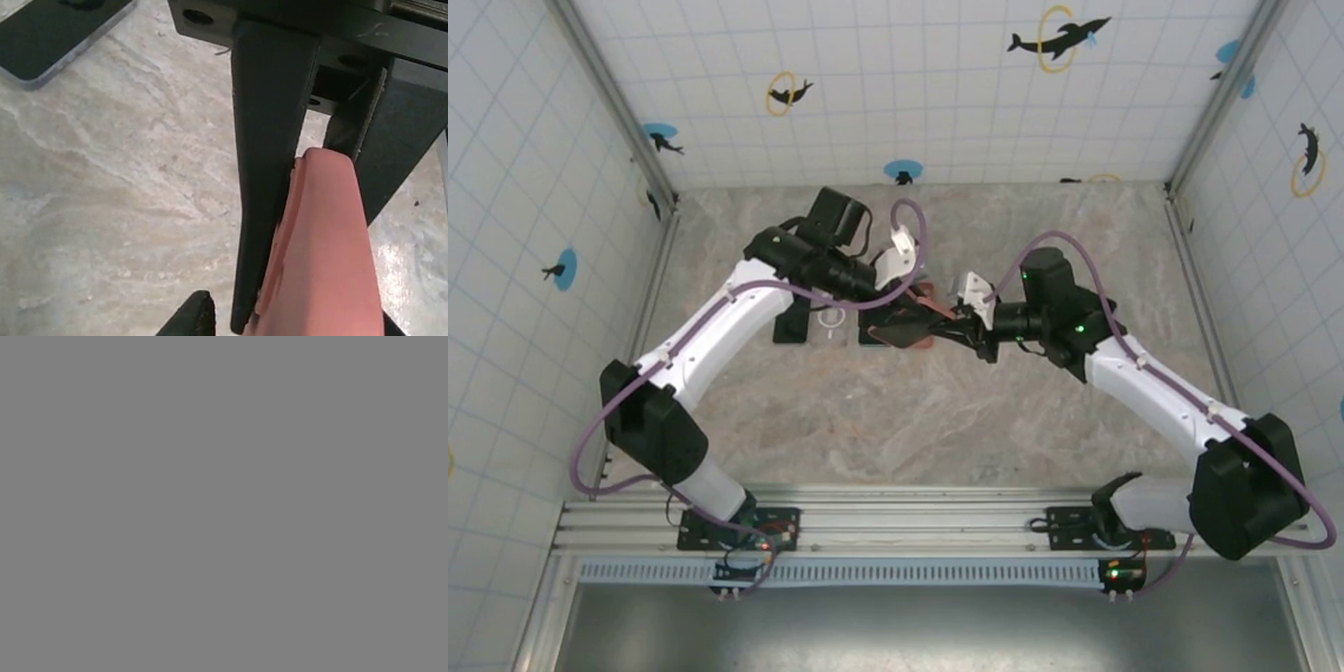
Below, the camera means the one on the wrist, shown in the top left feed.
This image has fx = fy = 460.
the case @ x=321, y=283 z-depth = 66mm.
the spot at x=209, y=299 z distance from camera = 91mm.
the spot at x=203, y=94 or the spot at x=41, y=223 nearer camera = The spot at x=41, y=223.
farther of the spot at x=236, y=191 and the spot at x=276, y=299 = The spot at x=236, y=191.
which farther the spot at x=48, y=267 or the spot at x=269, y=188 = The spot at x=48, y=267.
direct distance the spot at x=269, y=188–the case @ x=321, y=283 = 46mm.
